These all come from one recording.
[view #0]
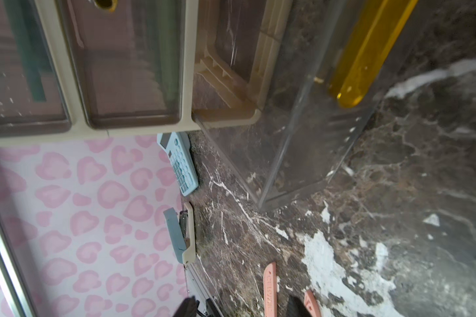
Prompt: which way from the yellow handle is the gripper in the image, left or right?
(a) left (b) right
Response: a

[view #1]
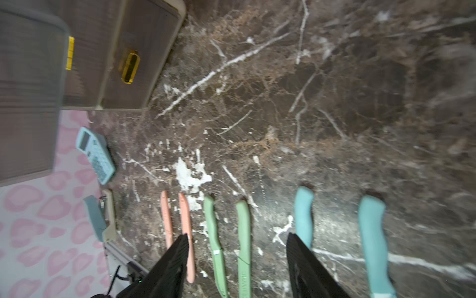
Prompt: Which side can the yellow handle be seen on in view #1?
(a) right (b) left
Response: b

